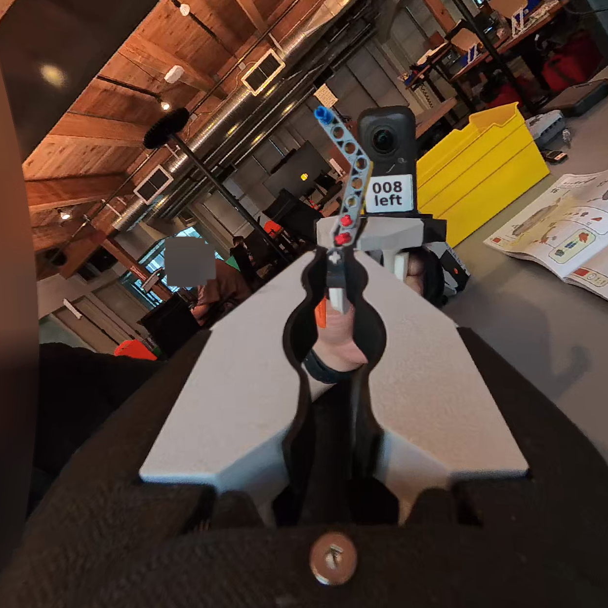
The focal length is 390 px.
Query: Tell me how far into the scene the bent grey beam seen at (359, 171) sits, measured from the camera.
Result: 6.4 in.
Query: Please compare the point at (598, 417) and the point at (222, 496) and say which is nearer to the camera.
Result: It looks like the point at (222, 496) is nearer.
Query: Does the point at (349, 435) or the point at (91, 483) sit farther from the camera?
Result: The point at (349, 435), it's more distant.
Query: Could you check which is nearer to the camera, the point at (552, 286) or the point at (527, 61)?
Result: The point at (552, 286), it seems.
Query: what is distance between the point at (598, 417) and the bent grey beam seen at (359, 171)
Result: I get 7.2 in.
